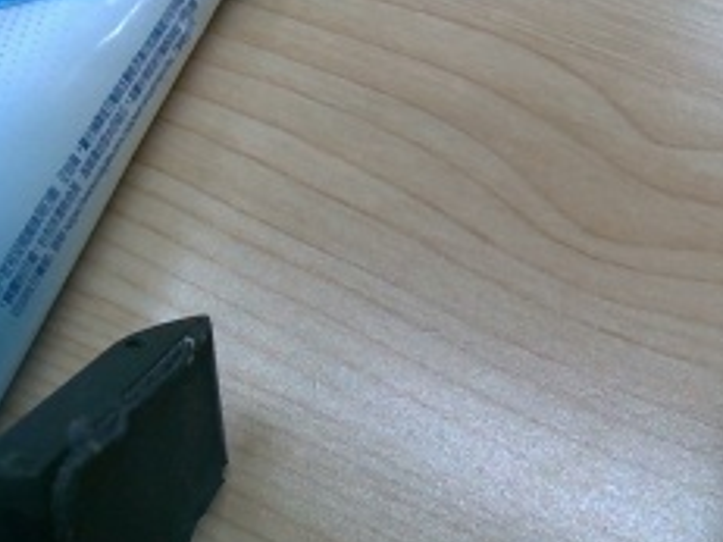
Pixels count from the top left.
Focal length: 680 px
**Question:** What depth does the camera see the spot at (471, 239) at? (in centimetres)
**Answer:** The camera is 11.7cm from the spot at (471, 239).

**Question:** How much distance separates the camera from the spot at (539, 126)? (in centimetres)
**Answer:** It's about 12.8cm away.

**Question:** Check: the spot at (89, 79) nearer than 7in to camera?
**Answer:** yes

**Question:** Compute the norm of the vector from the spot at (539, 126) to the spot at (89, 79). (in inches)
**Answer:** Approximately 3.1in.

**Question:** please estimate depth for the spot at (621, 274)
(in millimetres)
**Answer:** The spot at (621, 274) sits about 110mm away.

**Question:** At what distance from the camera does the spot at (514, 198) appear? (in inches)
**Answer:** Its depth is about 4.7in.

